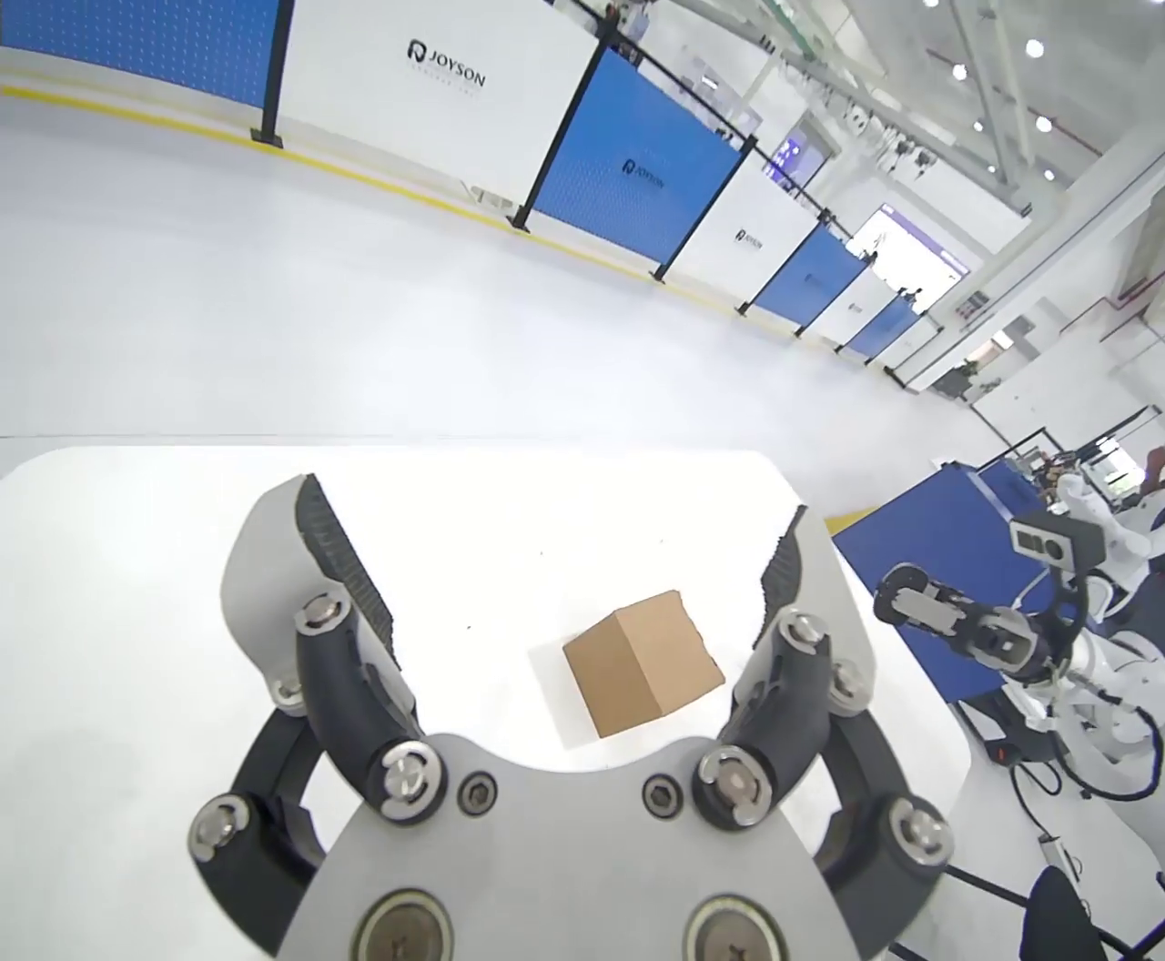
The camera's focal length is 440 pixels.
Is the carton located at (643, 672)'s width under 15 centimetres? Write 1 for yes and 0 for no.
1
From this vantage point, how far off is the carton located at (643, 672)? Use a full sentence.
Seen from the camera, the carton located at (643, 672) lies at a depth of 12.4 inches.
